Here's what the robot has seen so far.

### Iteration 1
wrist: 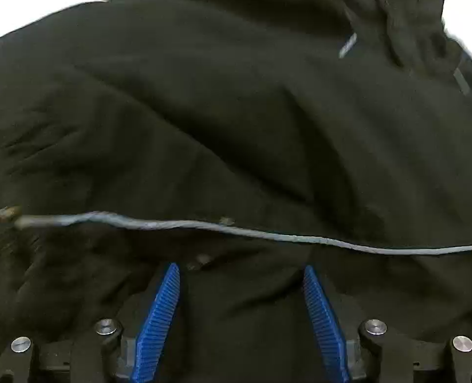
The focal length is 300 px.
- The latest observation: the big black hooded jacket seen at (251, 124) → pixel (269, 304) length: 70 millimetres

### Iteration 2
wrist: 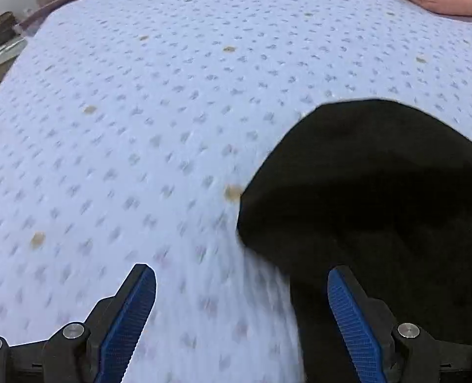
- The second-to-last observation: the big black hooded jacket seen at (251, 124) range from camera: 116 millimetres
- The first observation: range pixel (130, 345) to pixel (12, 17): 187 millimetres

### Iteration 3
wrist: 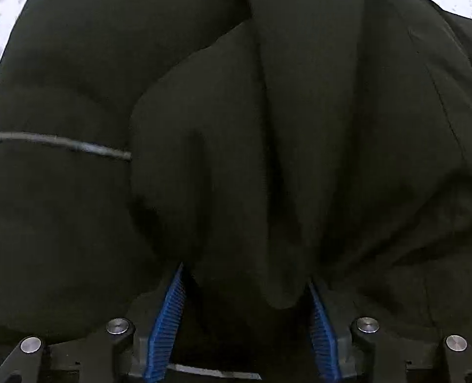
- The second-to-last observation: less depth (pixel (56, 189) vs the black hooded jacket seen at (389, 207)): the black hooded jacket seen at (389, 207)
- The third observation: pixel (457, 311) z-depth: 105 millimetres
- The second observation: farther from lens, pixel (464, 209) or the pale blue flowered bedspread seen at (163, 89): the pale blue flowered bedspread seen at (163, 89)
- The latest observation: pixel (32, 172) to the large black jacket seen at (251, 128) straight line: 95 millimetres
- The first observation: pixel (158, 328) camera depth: 81 millimetres
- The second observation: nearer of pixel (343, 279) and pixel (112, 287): pixel (343, 279)
